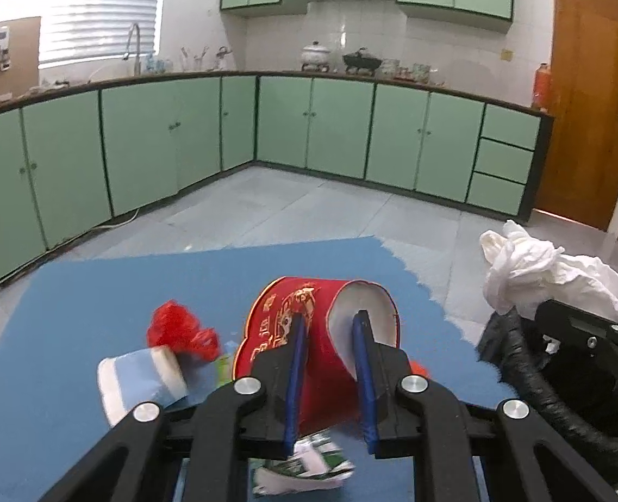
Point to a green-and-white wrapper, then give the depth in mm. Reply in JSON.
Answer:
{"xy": [302, 469], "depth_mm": 185}

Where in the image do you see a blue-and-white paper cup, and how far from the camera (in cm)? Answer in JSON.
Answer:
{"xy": [144, 377], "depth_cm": 23.2}

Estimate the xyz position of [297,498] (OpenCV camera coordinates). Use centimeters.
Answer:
(-1.1, 18.0, 19.2)

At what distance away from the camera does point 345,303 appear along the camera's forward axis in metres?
0.12

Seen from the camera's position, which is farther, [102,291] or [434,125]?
[434,125]

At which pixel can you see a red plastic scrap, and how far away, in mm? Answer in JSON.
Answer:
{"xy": [177, 333], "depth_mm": 259}

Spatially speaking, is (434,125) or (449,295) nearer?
(449,295)

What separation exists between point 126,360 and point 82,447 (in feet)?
0.31

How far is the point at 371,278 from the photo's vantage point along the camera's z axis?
1.443ft

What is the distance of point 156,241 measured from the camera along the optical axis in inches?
58.34

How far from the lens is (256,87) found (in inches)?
89.50

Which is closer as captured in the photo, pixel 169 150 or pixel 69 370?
pixel 69 370

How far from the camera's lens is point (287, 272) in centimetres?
44.4

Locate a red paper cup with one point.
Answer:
(284, 322)

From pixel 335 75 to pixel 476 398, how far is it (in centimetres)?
217.2

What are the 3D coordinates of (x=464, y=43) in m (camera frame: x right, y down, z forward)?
(1.130, -1.527, 1.904)

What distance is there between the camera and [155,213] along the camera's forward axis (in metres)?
1.73

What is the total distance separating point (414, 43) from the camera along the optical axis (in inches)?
81.43

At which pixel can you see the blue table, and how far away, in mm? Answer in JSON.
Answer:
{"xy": [74, 301], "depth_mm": 351}

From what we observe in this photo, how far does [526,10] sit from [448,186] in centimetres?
155.6

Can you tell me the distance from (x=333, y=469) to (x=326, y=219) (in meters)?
1.64

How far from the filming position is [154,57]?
73.27 inches
